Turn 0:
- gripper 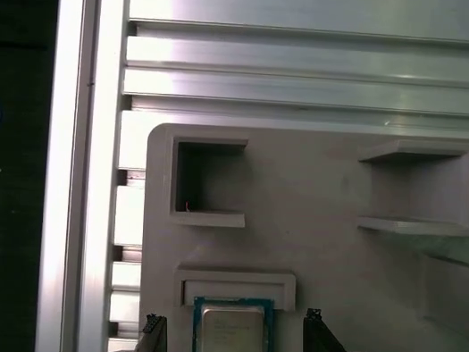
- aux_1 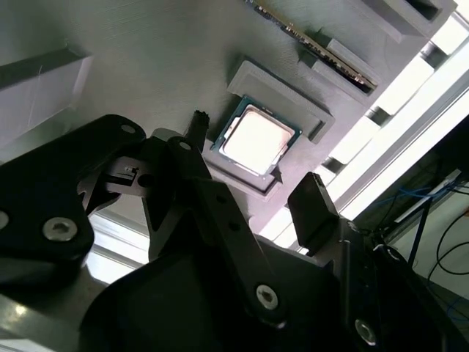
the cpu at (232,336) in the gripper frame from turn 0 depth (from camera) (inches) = 6.4
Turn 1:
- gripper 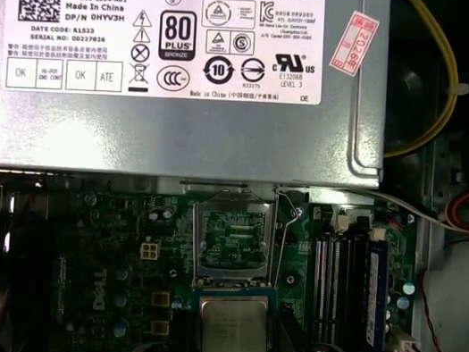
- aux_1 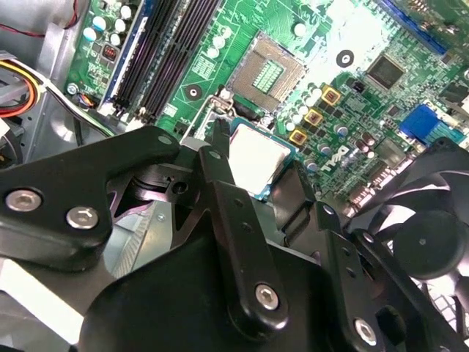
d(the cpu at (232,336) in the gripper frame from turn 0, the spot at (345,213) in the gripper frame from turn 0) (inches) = 3.2
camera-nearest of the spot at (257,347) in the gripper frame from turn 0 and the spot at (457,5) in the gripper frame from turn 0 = spot at (257,347) in the gripper frame from turn 0
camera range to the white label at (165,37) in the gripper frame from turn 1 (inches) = 3.3
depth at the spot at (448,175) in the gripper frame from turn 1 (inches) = 9.4
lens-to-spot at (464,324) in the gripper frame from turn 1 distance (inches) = 9.6
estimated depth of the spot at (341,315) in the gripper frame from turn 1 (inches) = 8.7
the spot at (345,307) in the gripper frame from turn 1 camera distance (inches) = 8.7
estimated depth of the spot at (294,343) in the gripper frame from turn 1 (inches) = 4.8
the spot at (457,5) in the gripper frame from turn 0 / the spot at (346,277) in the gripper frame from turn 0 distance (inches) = 6.3
